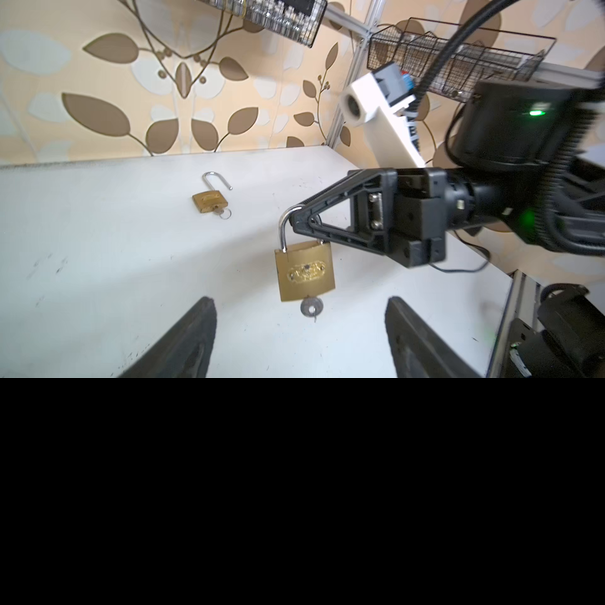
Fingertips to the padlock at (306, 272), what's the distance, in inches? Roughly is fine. 3 inches
